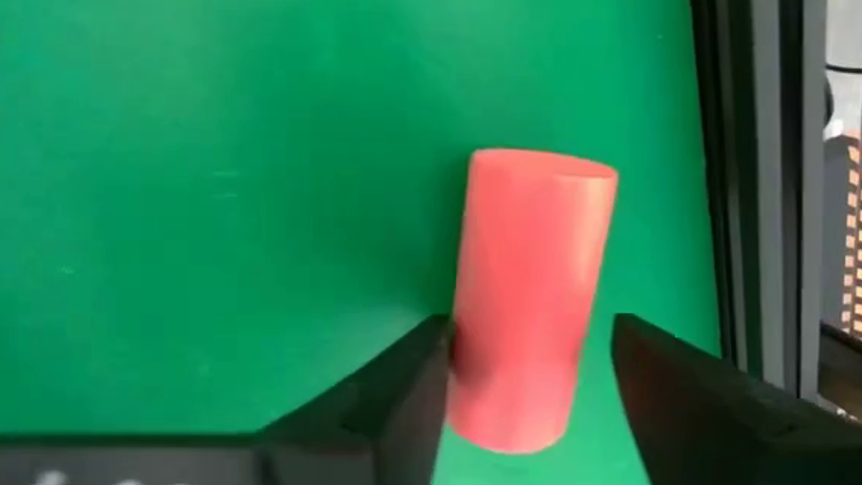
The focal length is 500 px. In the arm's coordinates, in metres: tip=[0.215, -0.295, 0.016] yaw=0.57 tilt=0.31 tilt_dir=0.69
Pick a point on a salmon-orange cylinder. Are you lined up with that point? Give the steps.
Salmon-orange cylinder: pixel (526, 295)
Spot straight below the gripper: (532, 333)
Gap right in the image ≈ -0.007 m
Gap up in the image ≈ 0.015 m
Image right, in the arm's axes = (cos(yaw), sin(yaw)) = (cos(0.57), sin(0.57)) = (0.842, 0.540)
Image up, in the arm's axes = (-sin(yaw), cos(yaw)) = (-0.540, 0.842)
Move = gap right · image right + gap up · image up = -0.007 · (0.842, 0.540) + 0.015 · (-0.540, 0.842) = (-0.014, 0.009) m
New position = tip + move = (0.215, -0.295) + (-0.014, 0.009) = (0.201, -0.286) m
Distance to move = √((-0.014)² + 0.009²) = 0.017 m
Lined up (within 0.02 m)? 0.017 < 0.02, so yes
